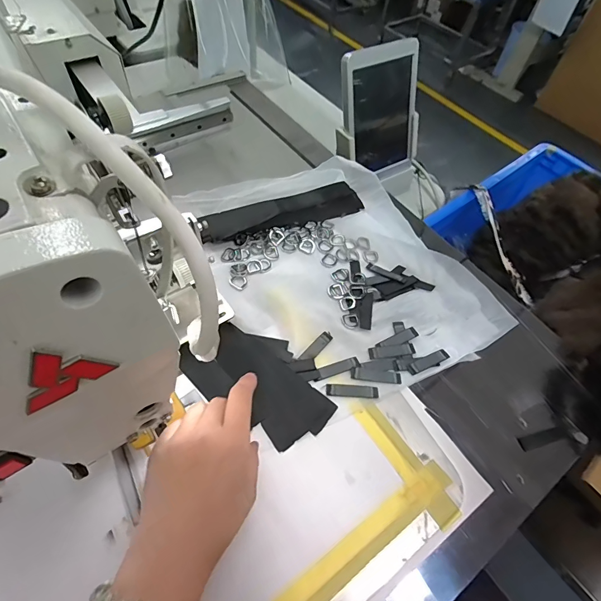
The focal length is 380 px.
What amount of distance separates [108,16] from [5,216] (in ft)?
3.41

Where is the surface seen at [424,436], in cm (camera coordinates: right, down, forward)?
(11.8, 12.9, 35.9)

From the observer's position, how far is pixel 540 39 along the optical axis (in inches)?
79.80

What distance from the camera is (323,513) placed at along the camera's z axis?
32.1 cm

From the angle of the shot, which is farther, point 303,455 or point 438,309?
point 438,309

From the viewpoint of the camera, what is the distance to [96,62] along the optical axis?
0.58 m

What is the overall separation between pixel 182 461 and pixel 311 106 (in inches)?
34.04

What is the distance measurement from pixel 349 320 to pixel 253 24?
79.1 centimetres

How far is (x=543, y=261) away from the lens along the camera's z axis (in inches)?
27.39

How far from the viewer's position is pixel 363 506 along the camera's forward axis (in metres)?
0.32

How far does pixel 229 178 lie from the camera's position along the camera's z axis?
22.50 inches

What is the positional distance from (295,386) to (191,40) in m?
0.77

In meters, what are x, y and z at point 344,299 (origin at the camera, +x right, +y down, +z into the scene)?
(0.050, -0.002, 0.435)

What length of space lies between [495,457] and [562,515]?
1.257 feet

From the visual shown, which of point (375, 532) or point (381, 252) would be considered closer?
point (375, 532)

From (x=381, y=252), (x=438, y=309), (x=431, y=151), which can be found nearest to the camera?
(x=438, y=309)

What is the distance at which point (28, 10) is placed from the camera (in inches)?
22.68

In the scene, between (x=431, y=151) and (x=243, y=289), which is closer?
(x=243, y=289)

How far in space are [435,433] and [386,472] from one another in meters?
0.07

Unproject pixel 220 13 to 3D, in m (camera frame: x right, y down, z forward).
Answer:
(-0.163, -0.588, 0.778)

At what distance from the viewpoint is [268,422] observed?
1.159 feet

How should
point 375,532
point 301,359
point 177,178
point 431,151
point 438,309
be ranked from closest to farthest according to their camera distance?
point 375,532
point 301,359
point 438,309
point 177,178
point 431,151

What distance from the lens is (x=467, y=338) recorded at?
411 mm
